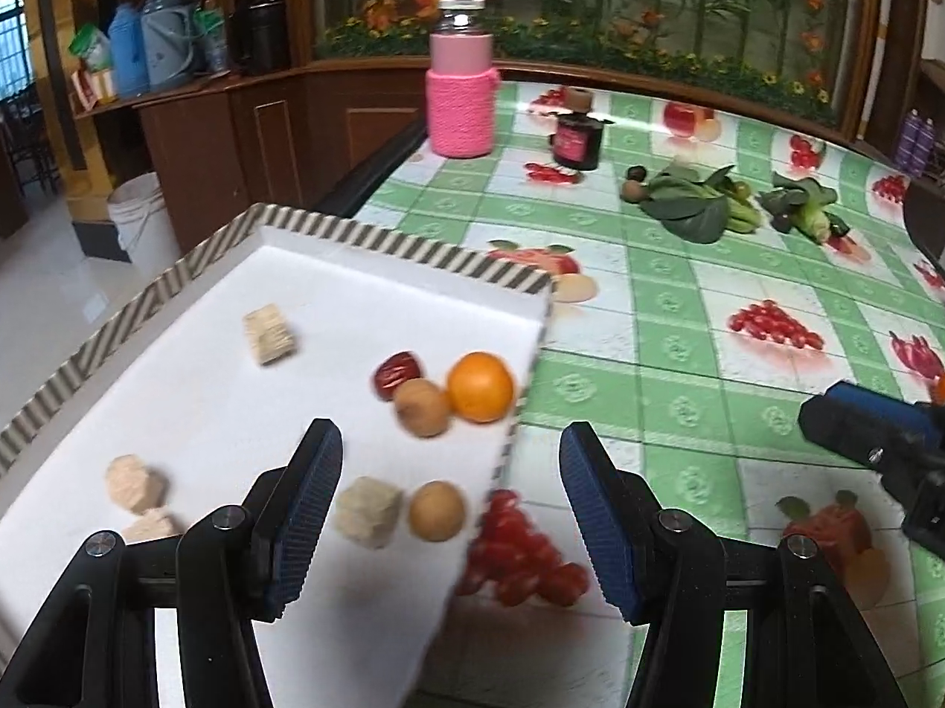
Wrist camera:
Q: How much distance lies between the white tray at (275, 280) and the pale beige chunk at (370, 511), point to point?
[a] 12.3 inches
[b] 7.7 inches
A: [b] 7.7 inches
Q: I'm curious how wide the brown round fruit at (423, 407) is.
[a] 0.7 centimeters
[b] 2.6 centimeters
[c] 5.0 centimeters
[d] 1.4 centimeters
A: [b] 2.6 centimeters
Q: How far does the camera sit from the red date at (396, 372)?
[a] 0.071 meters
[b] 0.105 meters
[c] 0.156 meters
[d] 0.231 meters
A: [d] 0.231 meters
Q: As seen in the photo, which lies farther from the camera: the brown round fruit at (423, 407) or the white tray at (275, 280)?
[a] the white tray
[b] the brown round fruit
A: [a] the white tray
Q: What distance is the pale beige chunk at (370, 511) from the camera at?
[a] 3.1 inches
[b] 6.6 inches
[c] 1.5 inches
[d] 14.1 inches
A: [b] 6.6 inches
